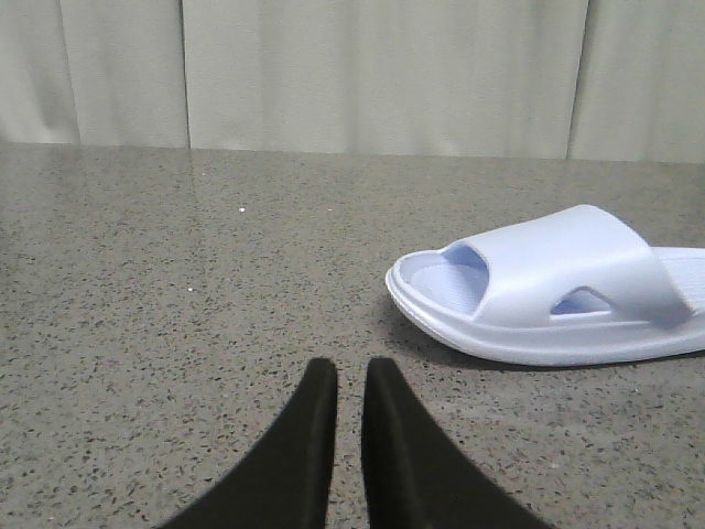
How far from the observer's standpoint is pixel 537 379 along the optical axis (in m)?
0.261

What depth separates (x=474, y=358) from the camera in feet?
0.901

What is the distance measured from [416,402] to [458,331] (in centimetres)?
17.0

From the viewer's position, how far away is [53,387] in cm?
24.4

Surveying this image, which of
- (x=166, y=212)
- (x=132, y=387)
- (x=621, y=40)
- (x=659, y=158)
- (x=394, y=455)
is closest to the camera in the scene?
(x=394, y=455)

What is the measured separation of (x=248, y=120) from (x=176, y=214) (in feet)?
0.687

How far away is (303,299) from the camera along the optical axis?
32.1cm

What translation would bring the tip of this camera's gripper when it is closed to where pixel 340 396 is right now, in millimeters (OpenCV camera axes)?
(-5, 36, 128)

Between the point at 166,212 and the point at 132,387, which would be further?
the point at 166,212

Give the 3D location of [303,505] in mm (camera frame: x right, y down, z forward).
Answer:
(-6, 31, 64)

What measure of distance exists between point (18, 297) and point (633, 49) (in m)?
0.619

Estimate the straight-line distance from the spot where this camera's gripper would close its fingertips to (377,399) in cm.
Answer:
2.4

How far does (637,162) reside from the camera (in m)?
0.630

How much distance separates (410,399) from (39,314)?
27.2 cm

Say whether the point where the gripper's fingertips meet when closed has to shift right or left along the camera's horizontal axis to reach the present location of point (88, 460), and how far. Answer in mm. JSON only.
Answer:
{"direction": "left", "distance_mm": 100}

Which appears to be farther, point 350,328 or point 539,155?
point 539,155

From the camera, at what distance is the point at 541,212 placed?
0.471 metres

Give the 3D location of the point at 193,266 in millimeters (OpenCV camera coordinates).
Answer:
(-105, 15, 357)

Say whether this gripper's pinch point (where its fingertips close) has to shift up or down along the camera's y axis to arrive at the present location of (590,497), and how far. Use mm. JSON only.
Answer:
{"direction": "down", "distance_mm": 59}

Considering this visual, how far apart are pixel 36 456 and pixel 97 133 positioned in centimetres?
48.5

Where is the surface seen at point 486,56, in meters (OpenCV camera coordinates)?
(0.145, -0.203, 0.596)

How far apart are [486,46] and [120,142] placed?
16.56 inches

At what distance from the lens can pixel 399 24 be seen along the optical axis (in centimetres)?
58.5

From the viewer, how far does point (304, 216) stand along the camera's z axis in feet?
1.459

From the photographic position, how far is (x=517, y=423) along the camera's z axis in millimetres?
233

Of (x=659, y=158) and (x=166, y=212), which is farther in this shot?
(x=659, y=158)

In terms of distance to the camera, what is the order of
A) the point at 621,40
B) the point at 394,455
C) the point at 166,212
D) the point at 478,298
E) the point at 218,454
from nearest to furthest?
1. the point at 394,455
2. the point at 218,454
3. the point at 478,298
4. the point at 166,212
5. the point at 621,40
